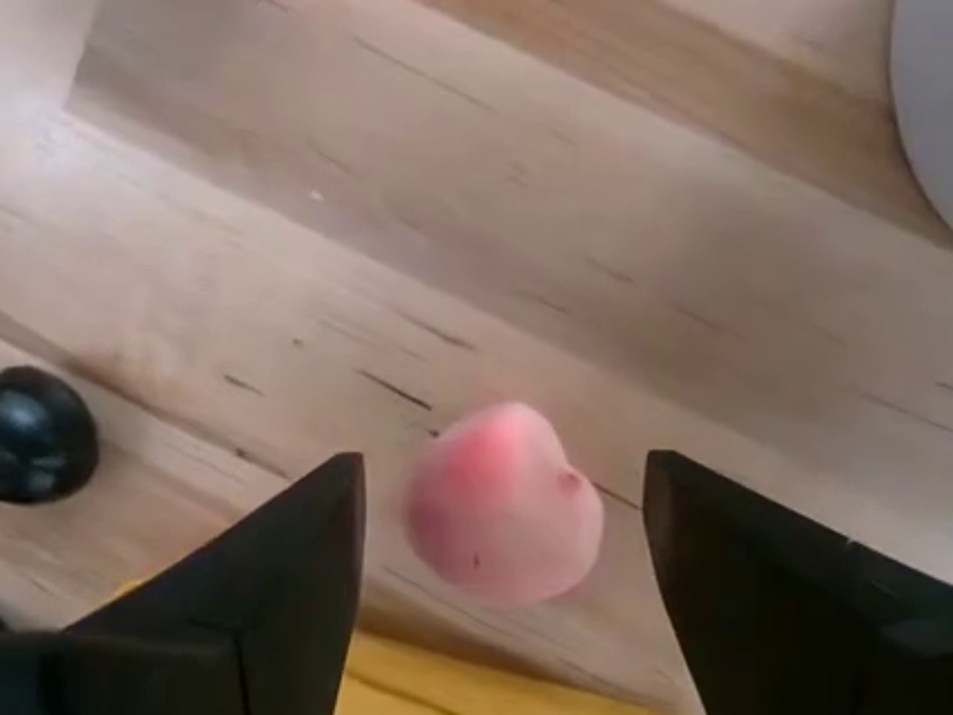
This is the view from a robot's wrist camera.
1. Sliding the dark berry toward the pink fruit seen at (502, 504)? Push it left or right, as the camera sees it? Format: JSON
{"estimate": "right"}
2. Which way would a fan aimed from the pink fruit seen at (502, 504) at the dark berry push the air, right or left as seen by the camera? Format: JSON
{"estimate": "left"}
